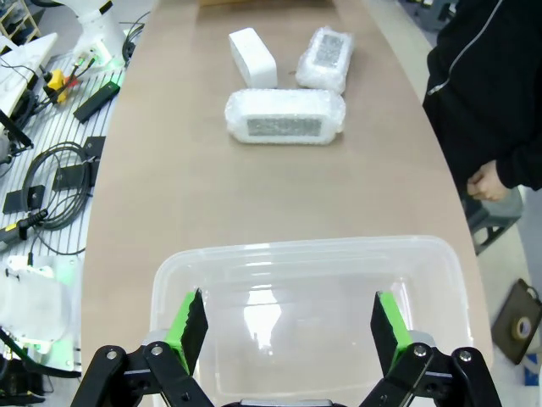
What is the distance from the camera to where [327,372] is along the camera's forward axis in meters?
0.34

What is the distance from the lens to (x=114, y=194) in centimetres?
45.1

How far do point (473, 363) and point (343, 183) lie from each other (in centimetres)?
38.9

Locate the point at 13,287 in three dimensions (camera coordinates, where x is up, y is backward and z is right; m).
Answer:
(-0.130, -0.371, -0.433)

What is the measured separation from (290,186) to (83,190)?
47.9cm

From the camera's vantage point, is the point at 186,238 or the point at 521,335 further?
the point at 521,335

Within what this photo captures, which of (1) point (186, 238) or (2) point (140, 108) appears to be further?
(2) point (140, 108)

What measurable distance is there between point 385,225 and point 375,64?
361 mm

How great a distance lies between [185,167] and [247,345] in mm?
281

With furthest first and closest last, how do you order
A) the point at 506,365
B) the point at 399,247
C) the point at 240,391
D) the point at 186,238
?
the point at 506,365 → the point at 186,238 → the point at 240,391 → the point at 399,247

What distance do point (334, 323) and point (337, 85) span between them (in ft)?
1.24

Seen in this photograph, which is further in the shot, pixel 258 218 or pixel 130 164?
pixel 130 164

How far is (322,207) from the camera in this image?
437 mm

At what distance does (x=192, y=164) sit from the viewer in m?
0.47

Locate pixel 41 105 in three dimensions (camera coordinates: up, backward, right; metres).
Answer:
(0.322, -0.722, -0.710)

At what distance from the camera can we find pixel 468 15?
0.45 meters

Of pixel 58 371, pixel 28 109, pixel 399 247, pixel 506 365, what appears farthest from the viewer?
pixel 506 365

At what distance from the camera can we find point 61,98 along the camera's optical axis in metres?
0.75

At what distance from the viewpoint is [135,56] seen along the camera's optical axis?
0.61 meters

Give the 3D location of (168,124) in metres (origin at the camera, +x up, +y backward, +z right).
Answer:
(0.151, -0.508, -0.181)

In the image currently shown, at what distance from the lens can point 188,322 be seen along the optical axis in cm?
11.4

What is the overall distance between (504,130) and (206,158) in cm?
56.9

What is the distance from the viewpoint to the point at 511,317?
114.0 centimetres
